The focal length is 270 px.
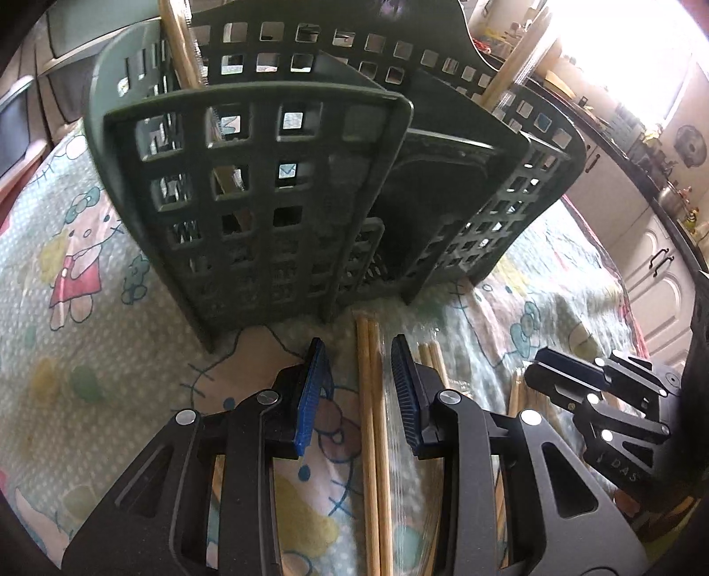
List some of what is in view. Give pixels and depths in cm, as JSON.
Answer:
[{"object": "green slotted utensil caddy", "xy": [266, 177], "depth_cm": 5.6}]

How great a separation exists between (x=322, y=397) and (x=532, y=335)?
14.8 cm

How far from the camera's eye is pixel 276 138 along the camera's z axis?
4.8cm

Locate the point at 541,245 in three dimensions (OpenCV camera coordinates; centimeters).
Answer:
(19.2, -3.8, 23.0)

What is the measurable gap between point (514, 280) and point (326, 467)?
18.0 cm

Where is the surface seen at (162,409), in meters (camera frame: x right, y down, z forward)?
(-0.082, 0.054, 0.086)

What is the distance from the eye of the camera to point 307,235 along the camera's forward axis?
79 mm

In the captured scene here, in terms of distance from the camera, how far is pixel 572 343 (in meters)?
0.168

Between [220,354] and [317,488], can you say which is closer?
[317,488]

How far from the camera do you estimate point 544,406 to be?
0.435 feet

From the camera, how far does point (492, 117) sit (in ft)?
0.241

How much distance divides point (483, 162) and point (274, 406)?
10.0cm

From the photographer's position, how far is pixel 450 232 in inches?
4.24

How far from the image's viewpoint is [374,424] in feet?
0.349

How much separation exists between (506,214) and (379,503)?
0.466 ft

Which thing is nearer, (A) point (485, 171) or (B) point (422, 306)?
(A) point (485, 171)

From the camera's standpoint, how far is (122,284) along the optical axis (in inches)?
4.25

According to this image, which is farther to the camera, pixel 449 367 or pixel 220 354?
pixel 449 367
